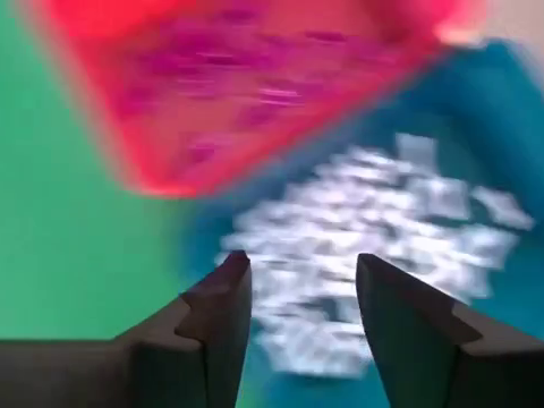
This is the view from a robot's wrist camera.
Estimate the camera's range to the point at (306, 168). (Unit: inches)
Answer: Estimated at 8.4 in.
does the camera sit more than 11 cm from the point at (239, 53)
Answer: yes
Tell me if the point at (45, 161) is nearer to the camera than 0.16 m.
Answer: no
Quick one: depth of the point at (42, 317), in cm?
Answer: Depth: 22.5 cm.
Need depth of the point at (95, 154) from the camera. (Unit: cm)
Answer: About 23.0 cm.
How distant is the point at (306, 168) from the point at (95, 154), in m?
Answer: ~0.132 m
